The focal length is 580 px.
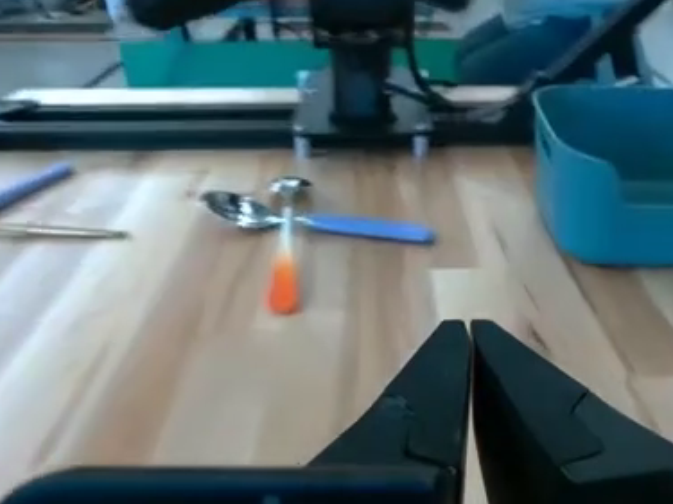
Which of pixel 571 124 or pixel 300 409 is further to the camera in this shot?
pixel 571 124

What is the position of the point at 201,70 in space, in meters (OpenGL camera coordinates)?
(-0.331, 0.454, -1.509)

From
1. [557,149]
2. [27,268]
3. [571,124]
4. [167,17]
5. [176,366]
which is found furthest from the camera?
[571,124]

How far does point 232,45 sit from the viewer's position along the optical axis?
145.9 centimetres

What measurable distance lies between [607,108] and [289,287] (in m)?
0.281

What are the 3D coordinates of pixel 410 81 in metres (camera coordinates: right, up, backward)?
(0.075, 0.173, -0.585)

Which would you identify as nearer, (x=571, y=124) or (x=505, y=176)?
(x=571, y=124)

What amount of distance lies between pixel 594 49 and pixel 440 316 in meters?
0.313

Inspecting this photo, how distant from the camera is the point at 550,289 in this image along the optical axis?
0.343m

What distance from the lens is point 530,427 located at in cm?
6.6

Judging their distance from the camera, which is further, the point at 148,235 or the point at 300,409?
the point at 148,235

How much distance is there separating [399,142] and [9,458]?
1.247 ft

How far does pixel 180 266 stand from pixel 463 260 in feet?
0.602

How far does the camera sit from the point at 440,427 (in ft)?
0.210

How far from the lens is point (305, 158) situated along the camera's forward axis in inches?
20.82

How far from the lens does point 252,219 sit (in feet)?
1.393

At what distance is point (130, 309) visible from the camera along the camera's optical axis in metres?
0.355

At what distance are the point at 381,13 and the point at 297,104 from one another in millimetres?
161

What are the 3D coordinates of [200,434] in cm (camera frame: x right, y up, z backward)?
(-6.0, -8.2, -27.2)

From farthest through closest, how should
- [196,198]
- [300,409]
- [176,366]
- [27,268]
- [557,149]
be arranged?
[196,198] > [27,268] > [557,149] > [176,366] > [300,409]

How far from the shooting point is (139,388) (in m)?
0.300

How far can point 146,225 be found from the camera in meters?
0.441

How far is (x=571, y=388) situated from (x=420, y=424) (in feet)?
0.074
